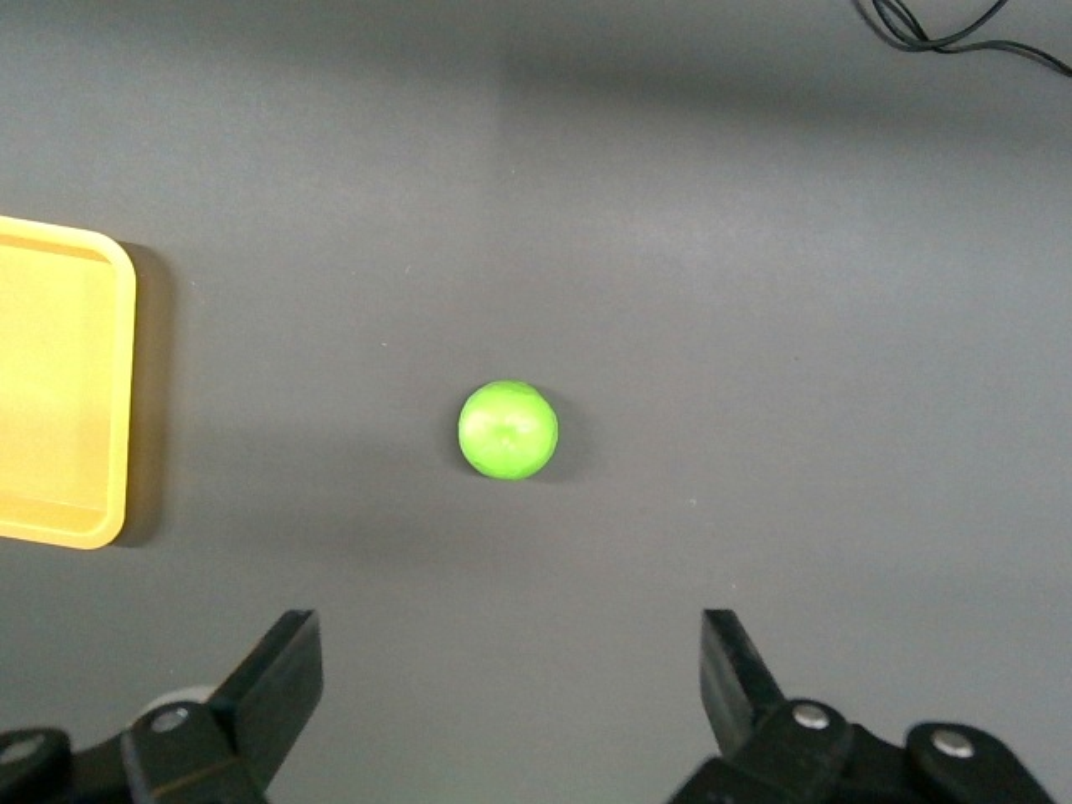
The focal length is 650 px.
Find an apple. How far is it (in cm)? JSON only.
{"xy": [508, 429], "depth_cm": 47.1}
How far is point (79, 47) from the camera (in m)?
0.50
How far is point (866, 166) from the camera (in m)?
0.50
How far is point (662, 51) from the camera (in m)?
0.49
